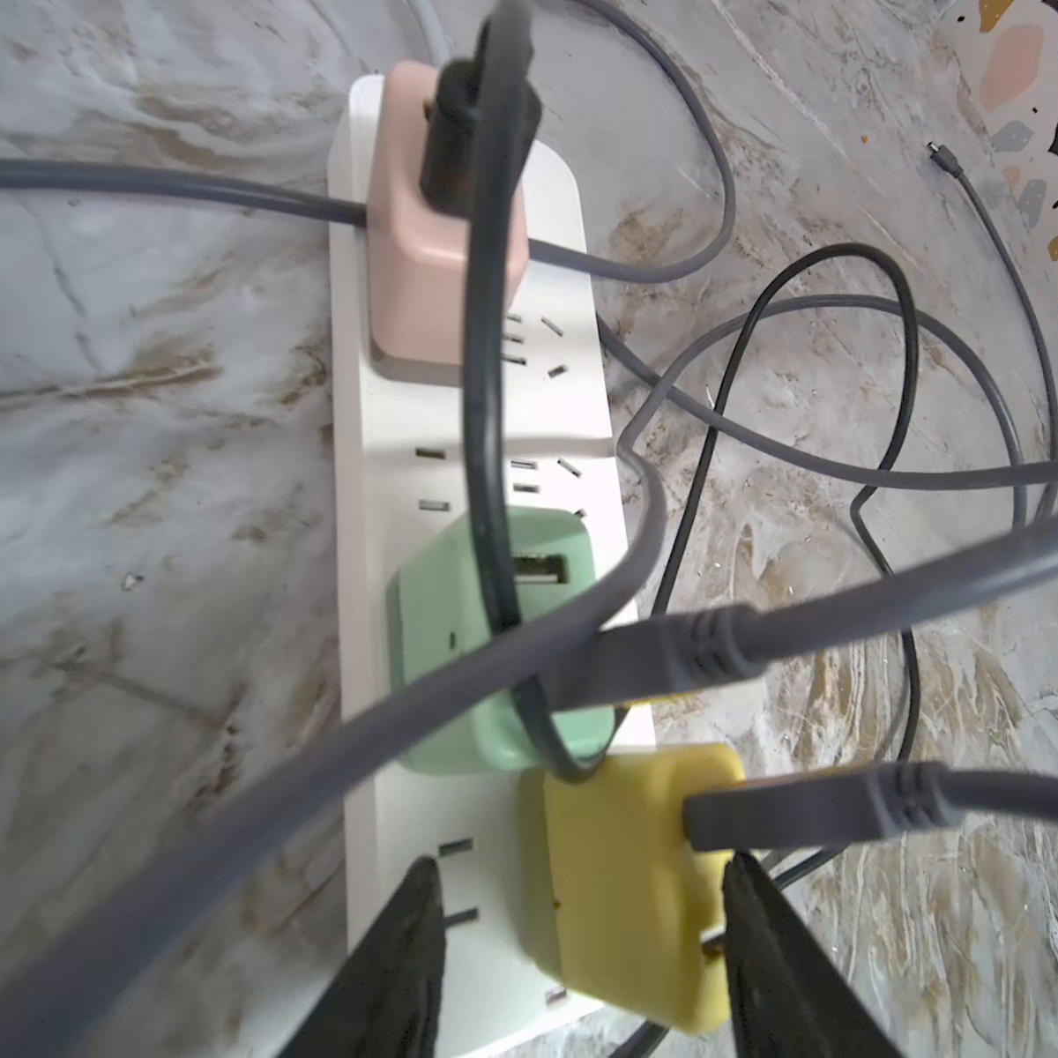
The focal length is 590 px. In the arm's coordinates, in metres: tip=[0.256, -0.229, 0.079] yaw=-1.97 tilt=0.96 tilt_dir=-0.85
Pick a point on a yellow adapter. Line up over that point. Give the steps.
Yellow adapter: pixel (623, 916)
Spot straight below the gripper: (489, 863)
Error right in the picture ≈ 0.008 m
Error up in the picture ≈ -0.004 m
Picture right, in the arm's axes = (cos(yaw), sin(yaw)) = (cos(-1.97), sin(-1.97)) = (-0.389, -0.921)
Picture up, in the arm's axes = (-sin(yaw), cos(yaw)) = (0.921, -0.389)
Move = error right × picture right + error up × picture up = 0.008 × (-0.389, -0.921) + (-0.004) × (0.921, -0.389) = (-0.007, -0.006) m
New position = tip + move = (0.256, -0.229) + (-0.007, -0.006) = (0.249, -0.235) m
Length of the move = √((-0.007)² + (-0.006)²) = 0.009 m
Lined up before moving (within 0.02 m)? 0.009 < 0.02, so yes
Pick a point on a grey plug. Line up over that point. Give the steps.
Grey plug: pixel (800, 812)
Spot straight below the gripper: (489, 863)
Error right in the picture ≈ 0.015 m
Error up in the picture ≈ 0.012 m
Picture right, in the arm's axes = (cos(yaw), sin(yaw)) = (cos(-1.97), sin(-1.97)) = (-0.389, -0.921)
Picture up, in the arm's axes = (-sin(yaw), cos(yaw)) = (0.921, -0.389)
Move = error right × picture right + error up × picture up = 0.015 × (-0.389, -0.921) + 0.012 × (0.921, -0.389) = (0.005, -0.018) m
New position = tip + move = (0.256, -0.229) + (0.005, -0.018) = (0.261, -0.247) m
Length of the move = √(0.005² + (-0.018)²) = 0.019 m
Lined up before moving (within 0.02 m)? 0.019 < 0.02, so yes
